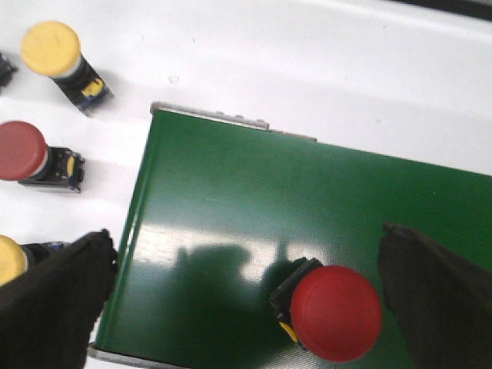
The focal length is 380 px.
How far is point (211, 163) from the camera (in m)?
0.243
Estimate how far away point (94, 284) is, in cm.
9.0
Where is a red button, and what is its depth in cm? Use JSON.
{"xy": [335, 307], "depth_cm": 16.1}
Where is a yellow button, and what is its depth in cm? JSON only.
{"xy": [50, 49], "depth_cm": 24.8}
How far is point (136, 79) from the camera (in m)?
0.327
